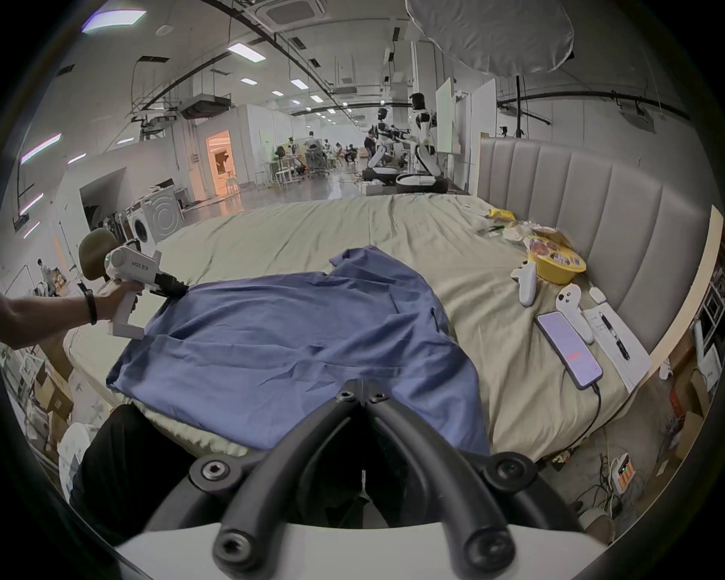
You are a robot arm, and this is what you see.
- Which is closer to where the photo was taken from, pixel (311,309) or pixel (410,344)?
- pixel (410,344)
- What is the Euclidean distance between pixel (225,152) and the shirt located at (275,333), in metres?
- 8.09 m
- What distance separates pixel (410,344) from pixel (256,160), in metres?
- 7.63 m
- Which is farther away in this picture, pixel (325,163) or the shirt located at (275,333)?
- pixel (325,163)
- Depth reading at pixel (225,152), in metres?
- 5.20 m
